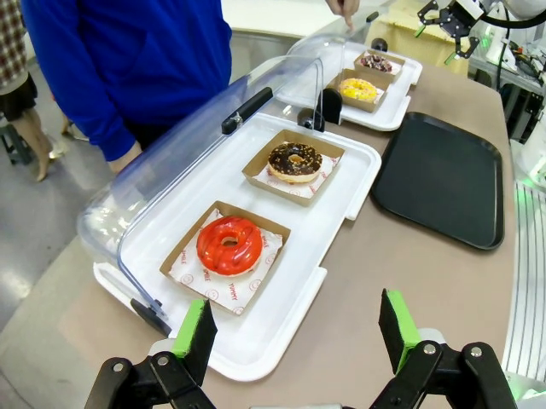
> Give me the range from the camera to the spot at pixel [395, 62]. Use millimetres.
approx. 843 mm
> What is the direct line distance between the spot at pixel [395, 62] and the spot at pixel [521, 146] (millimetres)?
approx. 549 mm
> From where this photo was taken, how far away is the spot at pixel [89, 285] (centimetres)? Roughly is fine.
approx. 42 cm
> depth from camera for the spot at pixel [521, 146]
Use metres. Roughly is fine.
approx. 0.82 m
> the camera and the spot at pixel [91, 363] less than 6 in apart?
no
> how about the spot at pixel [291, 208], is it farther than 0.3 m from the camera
yes
